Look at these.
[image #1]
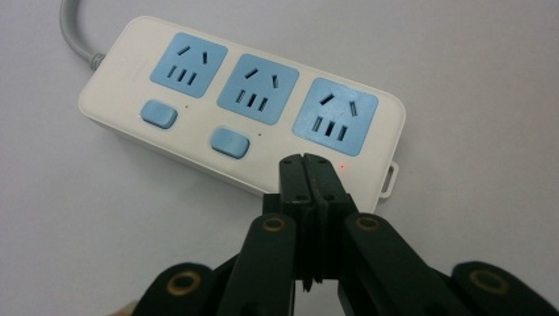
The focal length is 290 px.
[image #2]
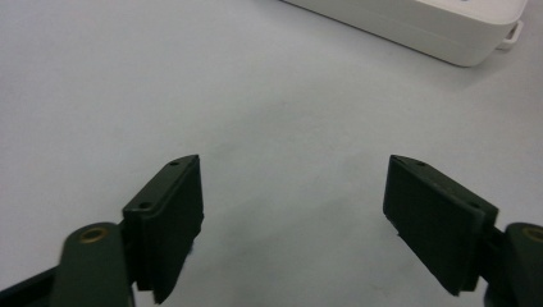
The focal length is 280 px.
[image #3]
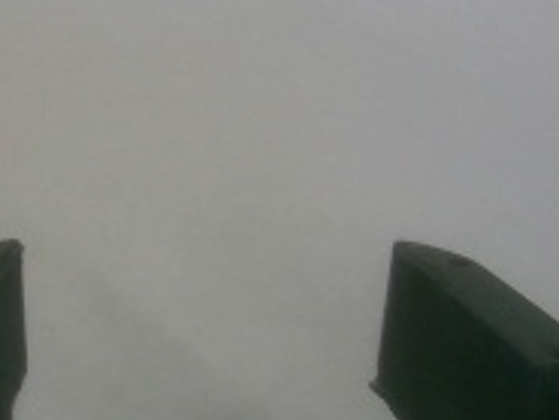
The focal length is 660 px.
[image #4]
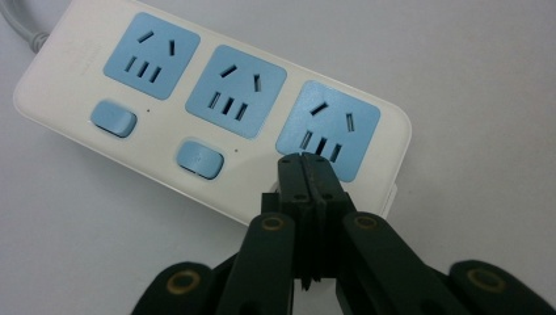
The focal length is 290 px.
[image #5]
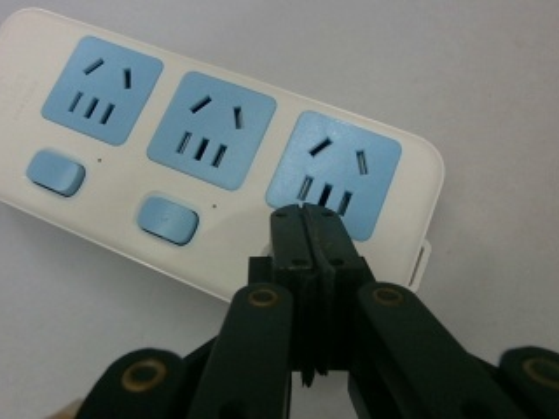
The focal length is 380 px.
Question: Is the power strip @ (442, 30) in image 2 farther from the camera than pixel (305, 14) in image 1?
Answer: no

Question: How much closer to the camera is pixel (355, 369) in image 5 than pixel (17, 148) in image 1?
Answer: 4.2in

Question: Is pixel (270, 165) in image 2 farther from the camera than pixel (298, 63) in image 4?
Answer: no

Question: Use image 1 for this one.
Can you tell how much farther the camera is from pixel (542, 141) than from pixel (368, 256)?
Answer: 4.0in

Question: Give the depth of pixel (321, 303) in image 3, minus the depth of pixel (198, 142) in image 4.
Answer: 2.0in

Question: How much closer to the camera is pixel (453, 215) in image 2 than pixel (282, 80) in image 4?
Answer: 2.1in

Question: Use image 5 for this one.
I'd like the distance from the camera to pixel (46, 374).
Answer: 5.5in

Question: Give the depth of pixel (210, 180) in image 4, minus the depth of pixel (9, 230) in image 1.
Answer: -2.1in

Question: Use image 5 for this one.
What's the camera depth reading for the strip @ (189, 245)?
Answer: 4.6in

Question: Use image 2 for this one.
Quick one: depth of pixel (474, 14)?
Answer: 5.2in

